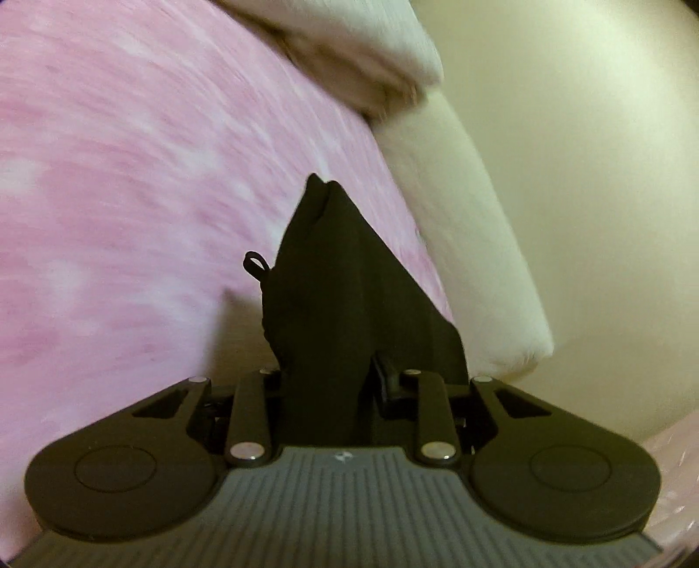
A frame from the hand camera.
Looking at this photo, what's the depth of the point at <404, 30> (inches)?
Its depth is about 23.3 in.
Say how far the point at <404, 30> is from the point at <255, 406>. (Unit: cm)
My estimate is 82.0 cm.
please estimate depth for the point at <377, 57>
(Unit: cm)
Looks like 64.2 cm.
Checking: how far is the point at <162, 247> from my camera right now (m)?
Its depth is about 0.171 m.
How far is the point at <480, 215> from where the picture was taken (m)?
Depth: 0.807 m.
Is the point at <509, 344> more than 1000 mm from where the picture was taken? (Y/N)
N
